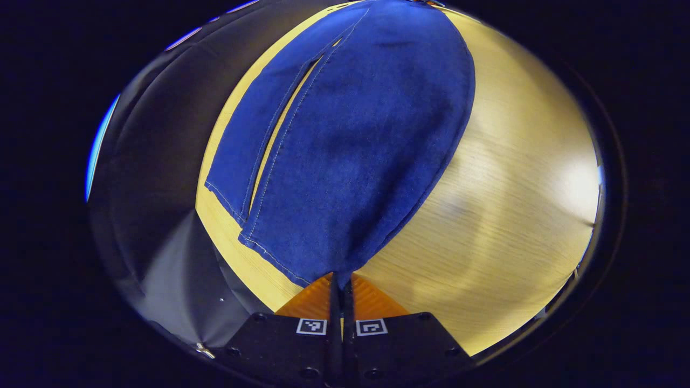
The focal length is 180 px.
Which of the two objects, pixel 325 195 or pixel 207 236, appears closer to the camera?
pixel 325 195

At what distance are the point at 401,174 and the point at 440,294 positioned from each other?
108 millimetres

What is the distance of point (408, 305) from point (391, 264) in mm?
47

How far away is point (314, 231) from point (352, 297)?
0.237ft

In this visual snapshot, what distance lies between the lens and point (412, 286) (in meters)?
0.107

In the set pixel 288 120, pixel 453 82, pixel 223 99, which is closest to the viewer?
pixel 453 82

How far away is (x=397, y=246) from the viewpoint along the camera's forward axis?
0.116m

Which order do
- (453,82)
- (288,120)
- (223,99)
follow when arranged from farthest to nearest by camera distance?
1. (223,99)
2. (288,120)
3. (453,82)

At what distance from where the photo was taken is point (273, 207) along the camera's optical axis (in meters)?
0.167

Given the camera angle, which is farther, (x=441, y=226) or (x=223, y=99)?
(x=223, y=99)

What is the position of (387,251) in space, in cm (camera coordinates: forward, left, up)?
(11.9, -3.2, -4.6)

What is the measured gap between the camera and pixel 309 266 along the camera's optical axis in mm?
146

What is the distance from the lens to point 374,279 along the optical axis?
0.122 metres

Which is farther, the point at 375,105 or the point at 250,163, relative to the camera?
the point at 250,163

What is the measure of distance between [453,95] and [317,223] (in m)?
0.163

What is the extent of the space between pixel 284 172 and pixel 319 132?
5.5 cm

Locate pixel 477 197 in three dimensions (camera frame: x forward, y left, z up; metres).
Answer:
(0.090, -0.089, -0.001)

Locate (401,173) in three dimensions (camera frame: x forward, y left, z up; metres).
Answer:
(0.112, -0.039, 0.018)

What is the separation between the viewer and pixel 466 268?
0.294ft

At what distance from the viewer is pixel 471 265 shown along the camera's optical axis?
0.288 ft

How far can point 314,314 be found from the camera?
6.8 cm

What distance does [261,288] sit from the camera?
0.645 feet

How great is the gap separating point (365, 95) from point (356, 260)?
15.5cm
